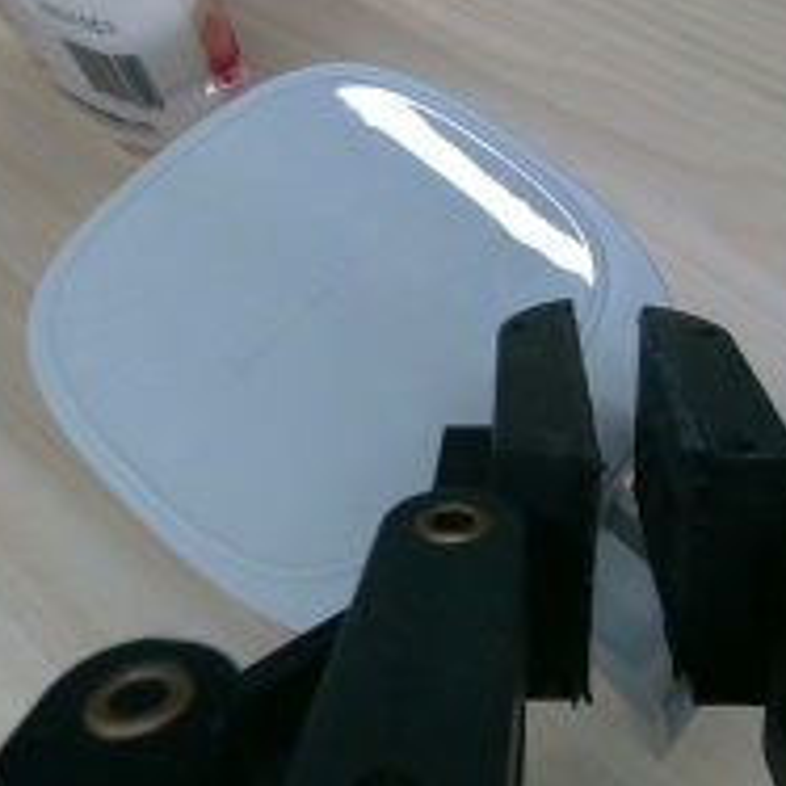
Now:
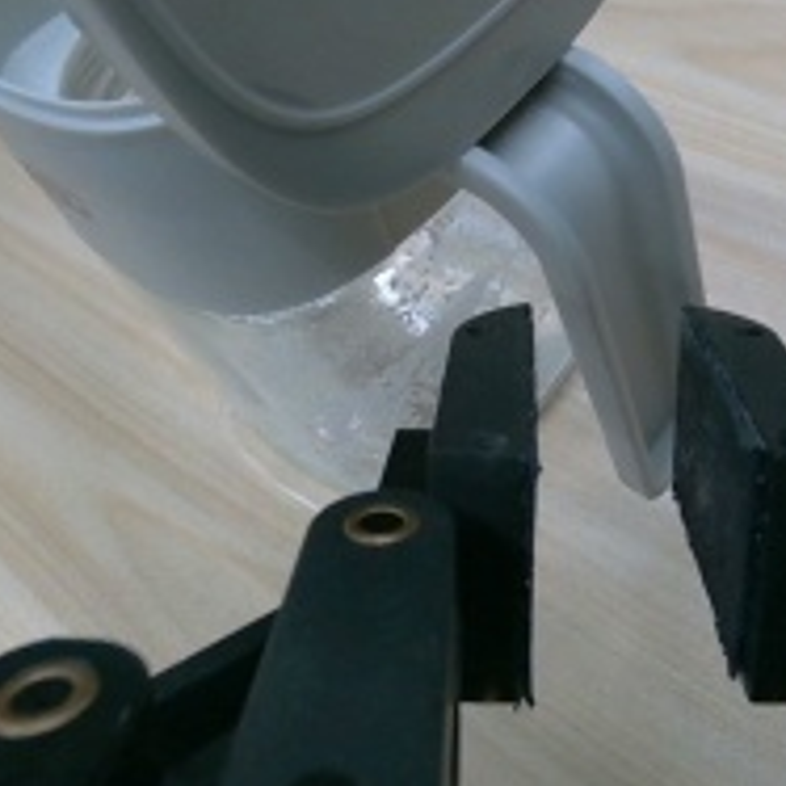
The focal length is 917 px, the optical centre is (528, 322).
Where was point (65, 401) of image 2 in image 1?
[118, 523]
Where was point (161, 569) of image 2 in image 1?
hidden
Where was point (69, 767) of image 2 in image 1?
on the gripper
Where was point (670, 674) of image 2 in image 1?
out of view
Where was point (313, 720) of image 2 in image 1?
on the gripper
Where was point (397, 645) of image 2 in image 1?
on the gripper
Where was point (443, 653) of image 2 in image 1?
on the gripper
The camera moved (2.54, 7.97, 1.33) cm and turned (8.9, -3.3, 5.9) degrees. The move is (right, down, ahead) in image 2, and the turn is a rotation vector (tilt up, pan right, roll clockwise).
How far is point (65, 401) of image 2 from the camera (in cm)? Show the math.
Same point in image 1: (118, 523)
Lens distortion: small
Without the rotation = (118, 523) rotated by (-8.9, 3.3, -5.9) degrees = (192, 712)
Shift in y = 712 − 401 = 311 px
Pixels from centre = 712 − 322 = 390 px
Depth = (focal length × move down − pixels from centre × move ahead) / shift = (917 × 7.97 − 390 × 1.33) / 311 = (7308.49 − 518.7) / 311 = 6789.79 / 311 = 21.8 cm
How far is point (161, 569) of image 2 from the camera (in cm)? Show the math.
Same point in image 1: hidden, so can't triangulate
Depth ≈ 18.6 cm
